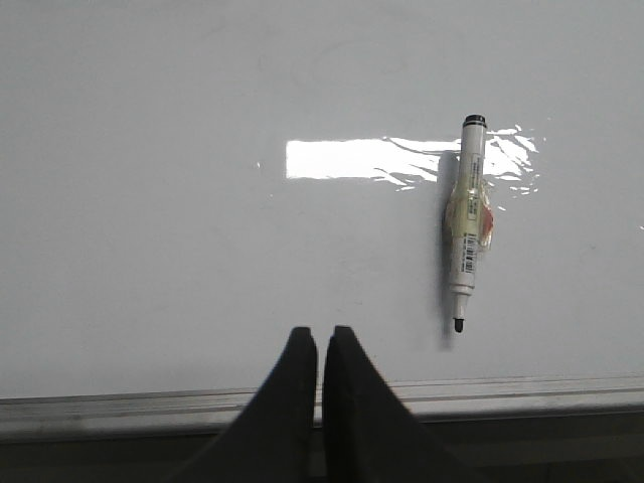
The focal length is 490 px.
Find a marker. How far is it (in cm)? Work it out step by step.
Position in the image: (466, 206)
Edge pixels: (459, 331), (469, 115)
Span in the image = √((469 − 459)² + (331 − 115)²) = 216 px
Actual span ≈ 13.6 cm
Distance from the camera = focal length × actual span / span in the image = 490 × 13.6 / 216 = 30.9 cm
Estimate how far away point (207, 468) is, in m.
0.063
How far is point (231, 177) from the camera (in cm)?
31.3
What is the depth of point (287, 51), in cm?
35.1
